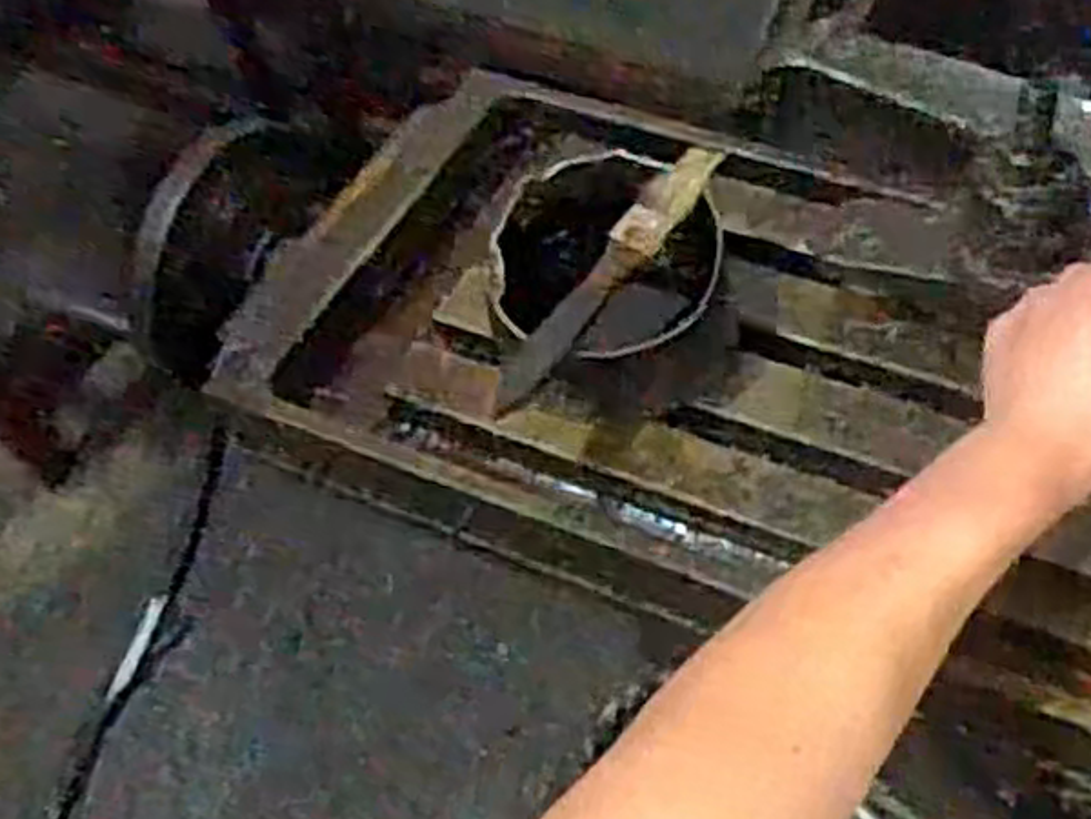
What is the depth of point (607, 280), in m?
0.547
